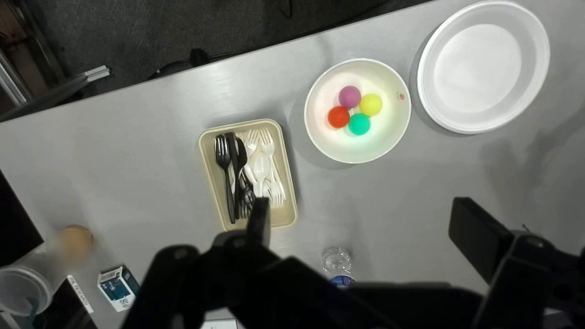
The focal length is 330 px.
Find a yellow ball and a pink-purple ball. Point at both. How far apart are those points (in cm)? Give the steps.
Yellow ball: at (370, 105), depth ≈ 58.6 cm
Pink-purple ball: at (350, 97), depth ≈ 58.4 cm
Difference in the image plane ≈ 3.9 cm
Depth difference = 58.6 - 58.4 = 0.2 cm
Total distance = √(difference in the image plane² + depth difference²) = √(3.9² + 0.2²) = 3.9 cm
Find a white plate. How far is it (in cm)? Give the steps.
Location: (539, 69)
Edge pixels: (441, 24), (525, 109)
Apparent size = √((525 - 441)² + (109 - 24)²) = 120 px
Actual size ≈ 21.8 cm
Distance = focal length · actual size / apparent size = 330 · 21.8 / 120 = 60.0 cm
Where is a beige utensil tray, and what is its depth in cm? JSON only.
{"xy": [291, 208], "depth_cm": 67.9}
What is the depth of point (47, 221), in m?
0.72
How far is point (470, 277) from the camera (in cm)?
76.4
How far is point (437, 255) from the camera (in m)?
0.74
